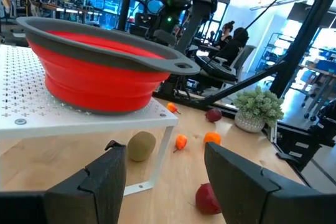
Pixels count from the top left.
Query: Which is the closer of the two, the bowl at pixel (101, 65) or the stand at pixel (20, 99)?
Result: The bowl.
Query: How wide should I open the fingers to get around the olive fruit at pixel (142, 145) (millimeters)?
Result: About 49 mm.
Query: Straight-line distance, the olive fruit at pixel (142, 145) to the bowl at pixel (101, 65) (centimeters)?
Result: About 22.8 cm.
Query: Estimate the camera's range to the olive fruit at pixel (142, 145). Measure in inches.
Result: About 15.0 in.
